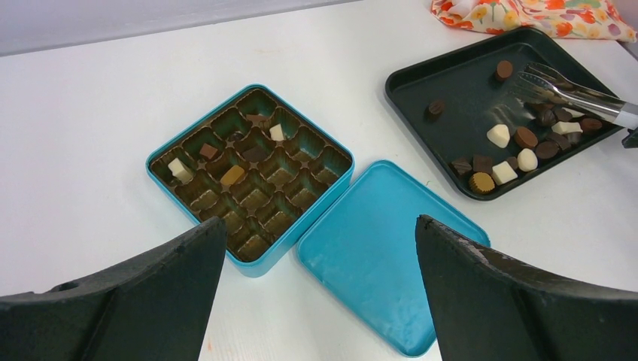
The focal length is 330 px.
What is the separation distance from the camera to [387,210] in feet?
1.382

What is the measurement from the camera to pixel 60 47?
0.536 m

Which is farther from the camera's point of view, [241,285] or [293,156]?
[293,156]

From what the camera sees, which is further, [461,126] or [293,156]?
[461,126]

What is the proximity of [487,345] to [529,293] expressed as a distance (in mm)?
26

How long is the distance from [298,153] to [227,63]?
8.15 inches

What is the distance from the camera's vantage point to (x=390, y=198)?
16.90 inches

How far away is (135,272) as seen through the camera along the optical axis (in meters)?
0.084

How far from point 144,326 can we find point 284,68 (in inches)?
19.57

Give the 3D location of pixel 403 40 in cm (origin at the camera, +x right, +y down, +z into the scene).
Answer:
(14.1, -25.2, 57.5)

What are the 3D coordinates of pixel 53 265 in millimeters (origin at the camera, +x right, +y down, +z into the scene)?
(-308, 96, 366)

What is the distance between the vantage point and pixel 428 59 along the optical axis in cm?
55.8

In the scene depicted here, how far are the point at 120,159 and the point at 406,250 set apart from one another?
0.393 meters

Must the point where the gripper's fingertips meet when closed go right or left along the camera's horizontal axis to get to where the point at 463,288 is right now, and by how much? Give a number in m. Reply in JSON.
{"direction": "right", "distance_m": 0.044}

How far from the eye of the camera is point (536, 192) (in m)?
0.452

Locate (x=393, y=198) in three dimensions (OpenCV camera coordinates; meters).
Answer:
(0.092, 0.022, 0.430)

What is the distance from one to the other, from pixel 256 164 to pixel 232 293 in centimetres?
15.1

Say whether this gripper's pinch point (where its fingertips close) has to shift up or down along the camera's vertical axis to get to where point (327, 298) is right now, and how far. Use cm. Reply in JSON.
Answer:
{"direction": "down", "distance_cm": 11.5}

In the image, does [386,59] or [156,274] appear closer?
[156,274]

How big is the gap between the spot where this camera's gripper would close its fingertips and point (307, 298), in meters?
0.247

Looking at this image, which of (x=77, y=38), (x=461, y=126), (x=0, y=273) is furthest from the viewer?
(x=77, y=38)

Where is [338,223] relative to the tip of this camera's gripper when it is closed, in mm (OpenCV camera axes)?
(19, 34, 259)

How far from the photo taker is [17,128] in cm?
44.5

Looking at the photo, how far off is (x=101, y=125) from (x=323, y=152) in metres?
0.320

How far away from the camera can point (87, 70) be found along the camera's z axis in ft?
1.634

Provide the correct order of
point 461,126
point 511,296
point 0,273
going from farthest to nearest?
point 461,126, point 0,273, point 511,296

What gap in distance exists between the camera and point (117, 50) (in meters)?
0.522
